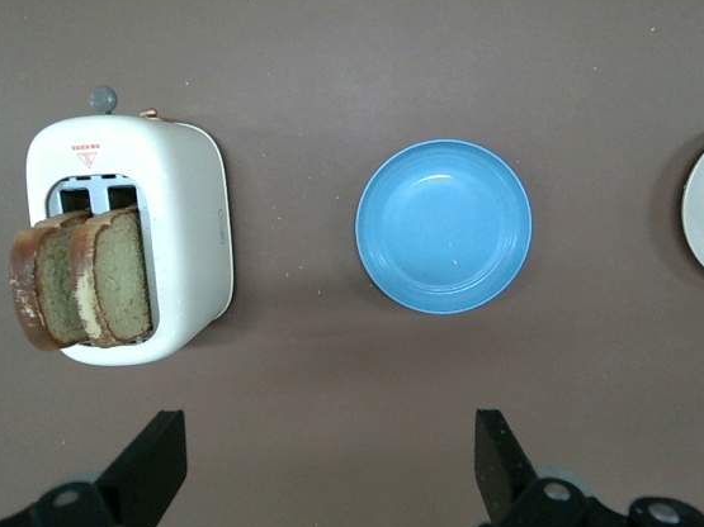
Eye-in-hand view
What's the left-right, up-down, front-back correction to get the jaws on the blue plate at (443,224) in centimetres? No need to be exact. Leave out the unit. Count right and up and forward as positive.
(10, 4, 41)
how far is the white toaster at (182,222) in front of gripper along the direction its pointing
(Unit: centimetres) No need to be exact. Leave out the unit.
28
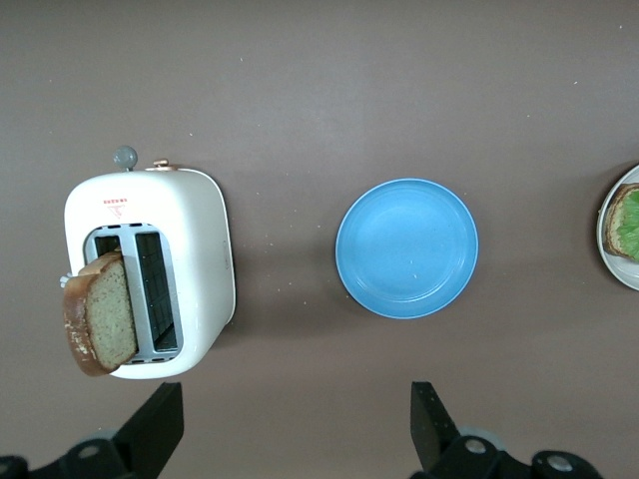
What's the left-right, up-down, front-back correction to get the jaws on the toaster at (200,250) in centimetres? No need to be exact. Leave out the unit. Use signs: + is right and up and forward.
(-12, 3, 26)
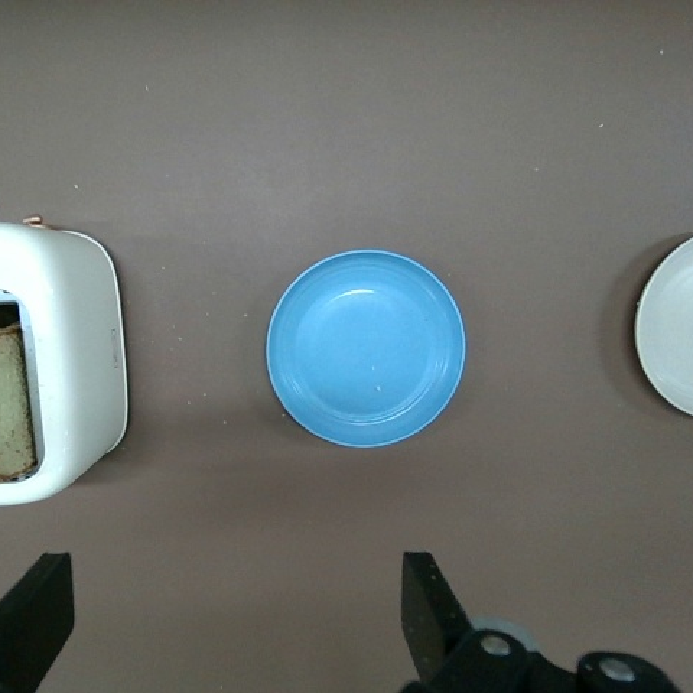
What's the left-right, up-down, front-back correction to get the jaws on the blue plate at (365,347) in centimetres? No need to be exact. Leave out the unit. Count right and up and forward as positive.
(10, 3, 42)
